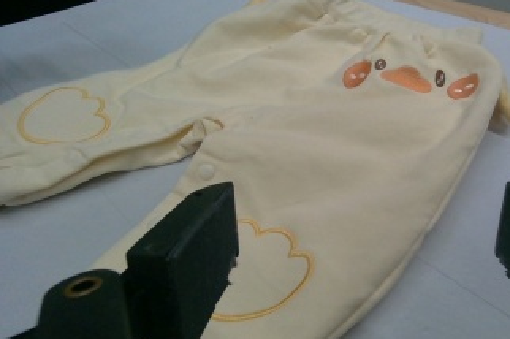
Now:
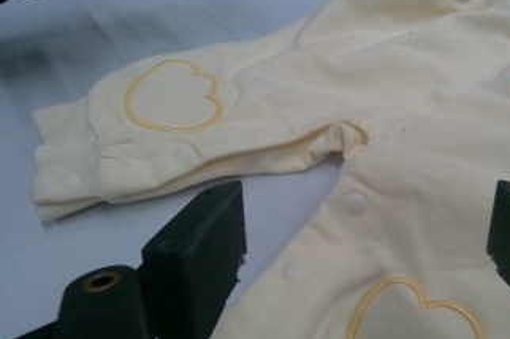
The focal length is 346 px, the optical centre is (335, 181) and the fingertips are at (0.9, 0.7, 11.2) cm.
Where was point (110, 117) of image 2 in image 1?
[4, 137]
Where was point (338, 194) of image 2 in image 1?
[193, 166]
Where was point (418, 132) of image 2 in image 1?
[262, 117]
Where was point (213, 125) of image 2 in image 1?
[102, 136]
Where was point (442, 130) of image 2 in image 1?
[279, 114]
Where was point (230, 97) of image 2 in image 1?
[116, 112]
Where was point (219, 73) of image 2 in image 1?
[107, 95]
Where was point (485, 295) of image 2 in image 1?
[302, 219]
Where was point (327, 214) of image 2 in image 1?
[185, 182]
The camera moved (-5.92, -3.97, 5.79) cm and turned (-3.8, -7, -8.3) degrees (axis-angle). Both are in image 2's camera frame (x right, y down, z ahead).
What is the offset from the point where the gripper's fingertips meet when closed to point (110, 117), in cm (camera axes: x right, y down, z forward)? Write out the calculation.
Same point in image 1: (4, 137)
Lens distortion: small
Corrected for the turn = (4, 137) rotated by (3.8, 7, 8.3) degrees = (83, 78)
Shift in y = 78 − 117 = -39 px
Pixels from centre = 78 − 181 = -103 px
Depth = (focal length × move down − pixels from centre × move ahead) / shift = (346 × (-3.97) − (-103) × 5.79) / (-39) = (-1373.62 − (-596.37)) / (-39) = -777.25 / (-39) = 19.9 cm
Right of the camera = (x − centre x) × depth / focal length = (110 − 335) × 19.9 / 346 = -12.9 cm
Down from the camera = (y − centre y) × depth / focal length = (117 − 181) × 19.9 / 346 = -3.7 cm
Offset = (right, down, depth) − fingertips = (-12.9, -3.7, 19.9) − (0.9, 0.7, 11.2) = (-13.8, -4.4, 8.7) cm
If I closed now, would that point be between the fingertips? no
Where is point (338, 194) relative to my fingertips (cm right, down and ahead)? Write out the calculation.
Same point in image 1: (193, 166)
Lens distortion: small
Corrected for the turn = (193, 166) rotated by (3.8, 7, 8.3) degrees = (244, 127)
Shift in x = 244 − 338 = -94 px
Pixels from centre = 244 − 335 = -91 px
Depth = (focal length × move right − pixels from centre × move ahead) / shift = (346 × (-5.92) − (-91) × 5.79) / (-94) = (-2048.32 − (-526.89)) / (-94) = -1521.43 / (-94) = 16.2 cm
Right of the camera = (x − centre x) × depth / focal length = (338 − 335) × 16.2 / 346 = 0.1 cm
Down from the camera = (y − centre y) × depth / focal length = (194 − 181) × 16.2 / 346 = 0.6 cm
Offset = (right, down, depth) − fingertips = (0.1, 0.6, 16.2) − (0.9, 0.7, 11.2) = (-0.8, -0.1, 5.0) cm
If I closed now, would that point be between the fingertips? no
